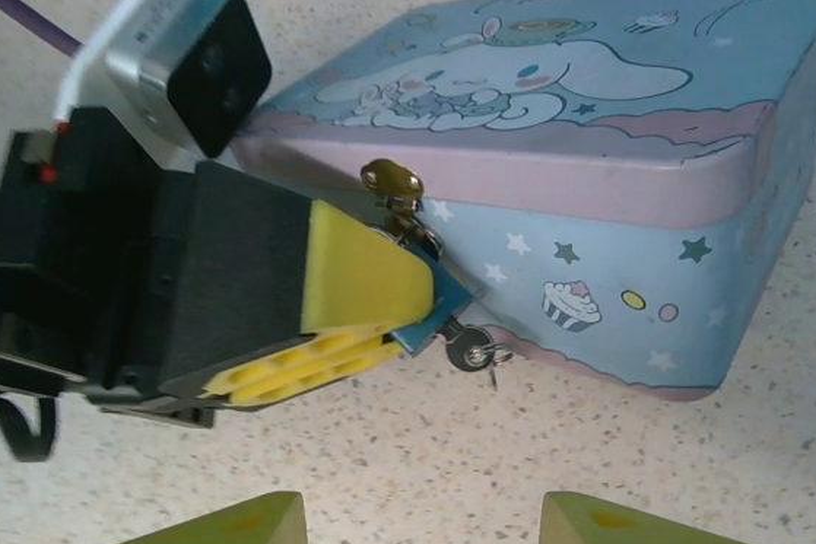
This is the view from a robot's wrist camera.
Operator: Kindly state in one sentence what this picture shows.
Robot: A black and yellow robotic gripper holds a blue object with a key beside a pastel box decorated with a cartoon character, while the tips of another gripper appear at the bottom edge.
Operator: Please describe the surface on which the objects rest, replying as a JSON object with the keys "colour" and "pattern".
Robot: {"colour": "cream", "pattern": "speckled"}
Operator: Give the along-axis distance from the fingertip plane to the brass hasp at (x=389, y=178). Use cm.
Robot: About 9.2 cm
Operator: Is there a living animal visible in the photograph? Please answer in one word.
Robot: No
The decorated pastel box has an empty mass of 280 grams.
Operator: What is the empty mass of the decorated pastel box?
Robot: The empty mass of the decorated pastel box is 280 grams.
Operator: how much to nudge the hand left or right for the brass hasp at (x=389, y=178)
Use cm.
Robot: Left by 0.9 cm
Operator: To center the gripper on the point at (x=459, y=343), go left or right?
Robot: Right
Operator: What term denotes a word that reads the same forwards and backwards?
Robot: Such a word is called a palindrome.
